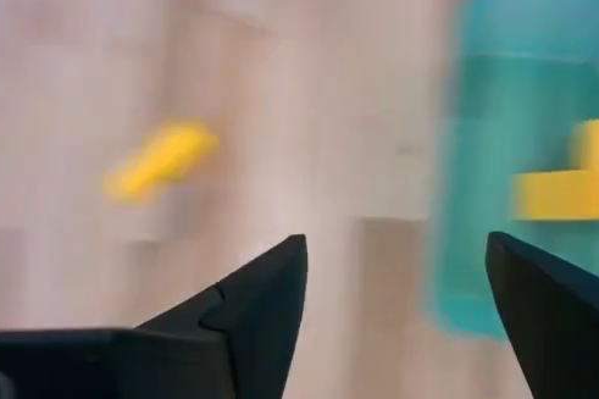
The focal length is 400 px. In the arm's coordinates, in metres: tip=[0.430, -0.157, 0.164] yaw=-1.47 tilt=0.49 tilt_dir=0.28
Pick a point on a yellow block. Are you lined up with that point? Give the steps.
Yellow block: pixel (181, 143)
Going straight down, the gripper lands at: (399, 244)
Offset right in the image ≈ -0.152 m
Offset up in the image ≈ 0.072 m
Image right, in the arm's axes = (cos(yaw), sin(yaw)) = (cos(-1.47), sin(-1.47)) = (0.101, -0.995)
Image up, in the arm's axes = (-sin(yaw), cos(yaw)) = (0.995, 0.101)
Move = offset right × image right + offset up × image up = -0.152 × (0.101, -0.995) + 0.072 × (0.995, 0.101) = (0.056, 0.159) m
New position = tip + move = (0.430, -0.157) + (0.056, 0.159) = (0.486, 0.002) m
Distance to move = √(0.056² + 0.159²) = 0.169 m
Lined up (within 0.02 m)? 0.169 ≥ 0.02, so no
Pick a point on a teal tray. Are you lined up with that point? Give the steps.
Teal tray: pixel (573, 57)
Going straight down, the gripper lands at: (399, 244)
Offset right in the image ≈ 0.121 m
Offset up in the image ≈ 0.124 m
Image right, in the arm's axes = (cos(yaw), sin(yaw)) = (cos(-1.47), sin(-1.47)) = (0.101, -0.995)
Image up, in the arm's axes = (-sin(yaw), cos(yaw)) = (0.995, 0.101)
Move = offset right × image right + offset up × image up = 0.121 × (0.101, -0.995) + 0.124 × (0.995, 0.101) = (0.136, -0.108) m
New position = tip + move = (0.430, -0.157) + (0.136, -0.108) = (0.566, -0.265) m
Distance to move = √(0.136² + (-0.108)²) = 0.174 m
Lined up (within 0.02 m)? 0.174 ≥ 0.02, so no
